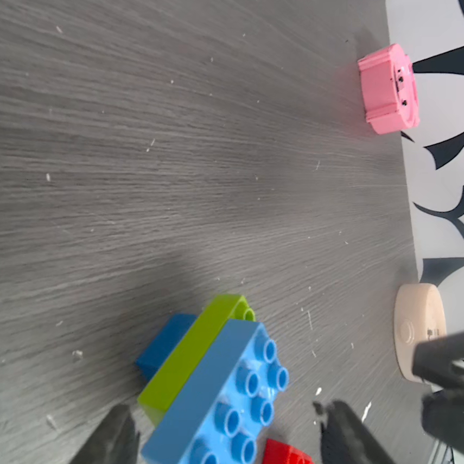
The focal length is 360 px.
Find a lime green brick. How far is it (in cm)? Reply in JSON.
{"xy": [229, 306], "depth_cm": 16.4}
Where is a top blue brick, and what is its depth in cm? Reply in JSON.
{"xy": [200, 449], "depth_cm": 11.1}
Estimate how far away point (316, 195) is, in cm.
34.5
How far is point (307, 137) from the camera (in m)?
0.343
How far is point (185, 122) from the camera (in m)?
0.218
